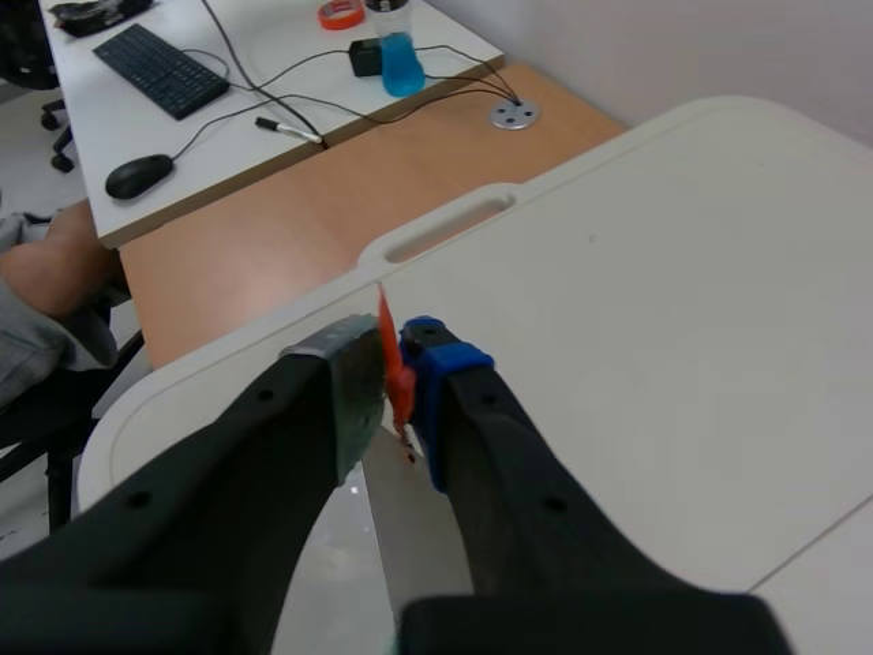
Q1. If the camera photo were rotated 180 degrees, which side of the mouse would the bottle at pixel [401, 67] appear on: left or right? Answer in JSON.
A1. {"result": "left"}

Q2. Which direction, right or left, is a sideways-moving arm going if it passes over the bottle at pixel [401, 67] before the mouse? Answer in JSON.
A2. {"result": "left"}

